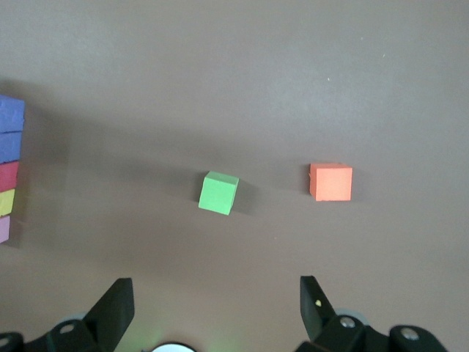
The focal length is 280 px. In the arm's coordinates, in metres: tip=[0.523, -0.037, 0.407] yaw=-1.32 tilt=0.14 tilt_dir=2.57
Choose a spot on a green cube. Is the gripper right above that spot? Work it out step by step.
Green cube: at (218, 188)
Where the gripper would land: (249, 164)
Error right in the picture ~ -0.054 m
Error up in the picture ~ -0.036 m
Picture right, in the arm's axes = (cos(yaw), sin(yaw)) = (cos(-1.32), sin(-1.32)) = (0.248, -0.969)
Picture up, in the arm's axes = (-sin(yaw), cos(yaw)) = (0.969, 0.248)
Move = error right * picture right + error up * picture up = -0.054 * (0.248, -0.969) + (-0.036) * (0.969, 0.248) = (-0.048, 0.043) m
New position = tip + move = (0.523, -0.037) + (-0.048, 0.043) = (0.475, 0.006) m
Distance to move = sqrt((-0.048)**2 + 0.043**2) = 0.064 m
Lined up (within 0.02 m)? 0.064 >= 0.02, so no
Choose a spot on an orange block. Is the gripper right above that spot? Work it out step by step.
Orange block: at (331, 179)
Where the gripper would land: (249, 164)
Error right in the picture ~ 0.146 m
Error up in the picture ~ -0.016 m
Picture right, in the arm's axes = (cos(yaw), sin(yaw)) = (cos(-1.32), sin(-1.32)) = (0.248, -0.969)
Picture up, in the arm's axes = (-sin(yaw), cos(yaw)) = (0.969, 0.248)
Move = error right * picture right + error up * picture up = 0.146 * (0.248, -0.969) + (-0.016) * (0.969, 0.248) = (0.021, -0.145) m
New position = tip + move = (0.523, -0.037) + (0.021, -0.145) = (0.544, -0.182) m
Distance to move = sqrt(0.021**2 + (-0.145)**2) = 0.147 m
Lined up (within 0.02 m)? 0.147 >= 0.02, so no
